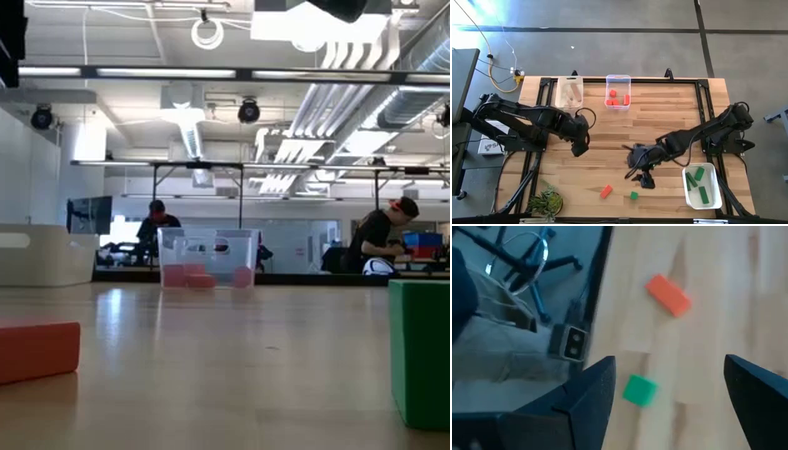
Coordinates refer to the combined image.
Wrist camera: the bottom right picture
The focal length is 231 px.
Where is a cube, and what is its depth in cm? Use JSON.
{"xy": [640, 390], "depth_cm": 27.1}
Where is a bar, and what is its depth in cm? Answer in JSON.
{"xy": [668, 295], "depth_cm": 31.1}
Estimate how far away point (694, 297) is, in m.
0.32
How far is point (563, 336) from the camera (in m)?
0.29
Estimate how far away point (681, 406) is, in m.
0.28
